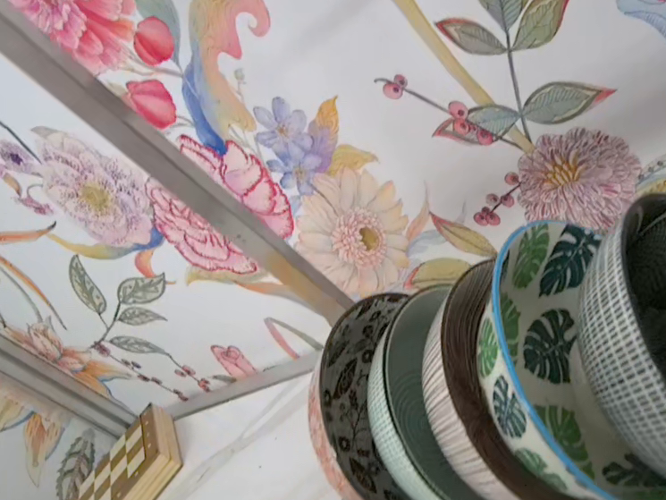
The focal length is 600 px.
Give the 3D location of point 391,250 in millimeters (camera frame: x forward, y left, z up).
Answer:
(520, -53, -1)

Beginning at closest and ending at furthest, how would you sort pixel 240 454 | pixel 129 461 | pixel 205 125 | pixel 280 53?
pixel 280 53 → pixel 205 125 → pixel 240 454 → pixel 129 461

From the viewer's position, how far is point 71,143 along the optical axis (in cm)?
56.7

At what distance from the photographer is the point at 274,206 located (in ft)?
1.756

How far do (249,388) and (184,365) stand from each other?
102 millimetres

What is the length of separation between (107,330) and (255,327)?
0.661 feet

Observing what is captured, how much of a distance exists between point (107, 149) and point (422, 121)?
28.0 cm

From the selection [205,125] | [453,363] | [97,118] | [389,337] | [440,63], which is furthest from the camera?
[205,125]

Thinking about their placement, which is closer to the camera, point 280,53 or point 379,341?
point 379,341

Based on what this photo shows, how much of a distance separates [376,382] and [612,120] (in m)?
0.244

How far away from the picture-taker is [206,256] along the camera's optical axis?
0.613 meters

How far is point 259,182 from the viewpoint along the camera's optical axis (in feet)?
1.721

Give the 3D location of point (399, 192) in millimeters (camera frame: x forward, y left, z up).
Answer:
(480, -56, 42)

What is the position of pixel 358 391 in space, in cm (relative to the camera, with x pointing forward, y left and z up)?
(28.6, -1.4, -6.4)

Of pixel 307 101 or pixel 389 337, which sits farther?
pixel 307 101

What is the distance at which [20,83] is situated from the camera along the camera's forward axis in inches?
21.13

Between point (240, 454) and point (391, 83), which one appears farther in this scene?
point (240, 454)

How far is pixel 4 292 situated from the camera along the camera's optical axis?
0.765 meters

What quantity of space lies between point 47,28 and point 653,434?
0.478 metres

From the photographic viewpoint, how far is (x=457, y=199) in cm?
46.2

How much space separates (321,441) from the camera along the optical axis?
274mm

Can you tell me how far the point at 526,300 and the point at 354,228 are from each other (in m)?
0.273

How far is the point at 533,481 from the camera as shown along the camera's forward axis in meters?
0.219
